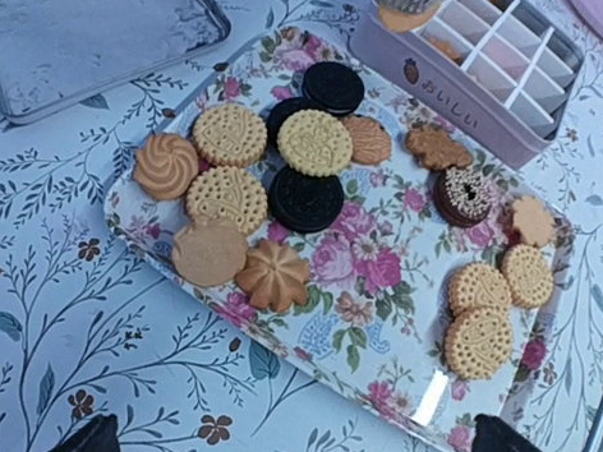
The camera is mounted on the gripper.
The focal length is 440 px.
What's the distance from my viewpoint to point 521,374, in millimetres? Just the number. 263
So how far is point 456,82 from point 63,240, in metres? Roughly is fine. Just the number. 0.29
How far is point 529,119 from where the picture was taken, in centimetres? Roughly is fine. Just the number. 31
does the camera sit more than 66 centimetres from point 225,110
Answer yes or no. No.
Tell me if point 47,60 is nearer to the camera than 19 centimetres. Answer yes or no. No.
